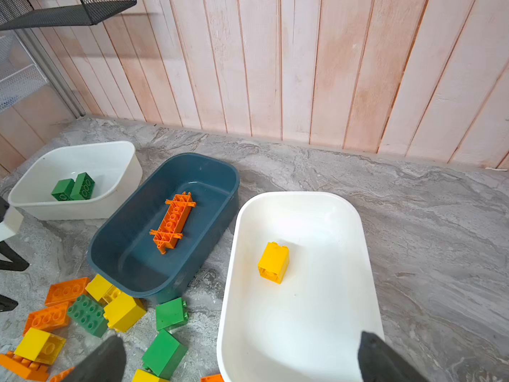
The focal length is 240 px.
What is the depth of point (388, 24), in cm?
35.5
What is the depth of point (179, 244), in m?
0.41
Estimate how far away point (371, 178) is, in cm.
43.1
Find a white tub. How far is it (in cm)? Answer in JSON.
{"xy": [98, 160], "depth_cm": 55.8}
